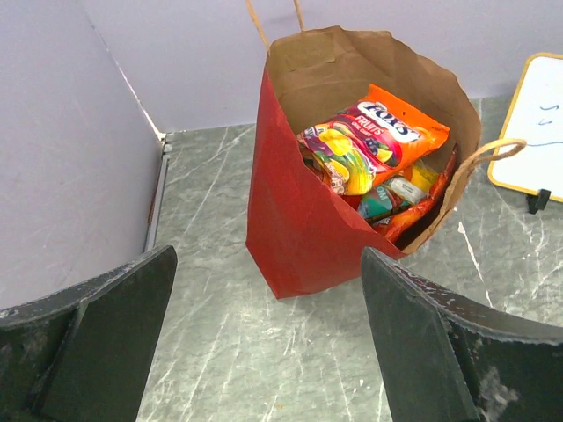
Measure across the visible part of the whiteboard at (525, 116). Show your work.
Real span ≈ 19.8 cm
Edges: (525, 65), (525, 192)
Apparent span = 192 - 65 = 127 px
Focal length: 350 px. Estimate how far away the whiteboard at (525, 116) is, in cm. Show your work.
Depth = focal length * real span / apparent span = 350 * 19.8 / 127 = 54.6 cm
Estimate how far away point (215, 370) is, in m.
0.467
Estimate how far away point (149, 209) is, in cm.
64.6
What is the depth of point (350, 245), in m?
0.311
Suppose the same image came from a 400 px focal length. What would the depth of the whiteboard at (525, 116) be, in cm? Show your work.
Depth = focal length * real span / apparent span = 400 * 19.8 / 127 = 62.4 cm
